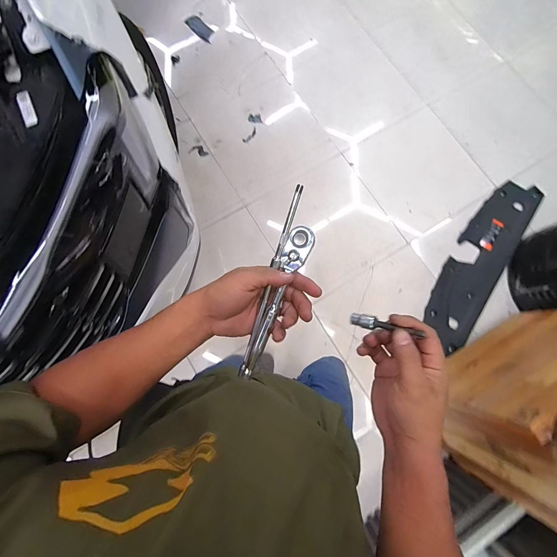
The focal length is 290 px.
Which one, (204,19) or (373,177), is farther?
(204,19)

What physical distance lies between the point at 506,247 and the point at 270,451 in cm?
171.2

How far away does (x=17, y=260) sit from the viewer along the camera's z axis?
0.465m

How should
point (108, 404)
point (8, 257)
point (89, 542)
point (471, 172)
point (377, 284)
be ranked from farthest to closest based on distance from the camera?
1. point (471, 172)
2. point (377, 284)
3. point (8, 257)
4. point (108, 404)
5. point (89, 542)

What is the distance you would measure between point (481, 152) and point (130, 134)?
77.09 inches

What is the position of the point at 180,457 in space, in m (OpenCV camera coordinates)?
(-0.091, 0.167, 0.276)

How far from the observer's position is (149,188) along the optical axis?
2.164 ft

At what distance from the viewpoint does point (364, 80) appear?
1.807 metres

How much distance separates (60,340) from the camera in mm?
544

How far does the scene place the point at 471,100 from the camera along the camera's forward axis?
6.193 ft

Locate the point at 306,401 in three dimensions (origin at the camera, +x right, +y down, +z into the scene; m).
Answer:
(0.056, 0.245, 0.591)

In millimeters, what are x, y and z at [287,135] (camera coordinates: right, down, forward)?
(50, -786, 1589)

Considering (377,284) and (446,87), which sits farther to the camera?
(446,87)

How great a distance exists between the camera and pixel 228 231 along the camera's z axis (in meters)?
1.494

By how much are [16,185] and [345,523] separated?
0.627m

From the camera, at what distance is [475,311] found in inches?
56.35

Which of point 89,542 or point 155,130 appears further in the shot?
point 155,130

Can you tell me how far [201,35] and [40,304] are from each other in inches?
77.80

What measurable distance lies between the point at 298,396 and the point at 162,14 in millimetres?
2276

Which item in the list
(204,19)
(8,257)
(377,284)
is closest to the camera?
(8,257)

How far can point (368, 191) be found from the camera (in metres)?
1.560

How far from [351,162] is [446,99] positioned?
0.910 m

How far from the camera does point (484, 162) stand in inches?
68.31
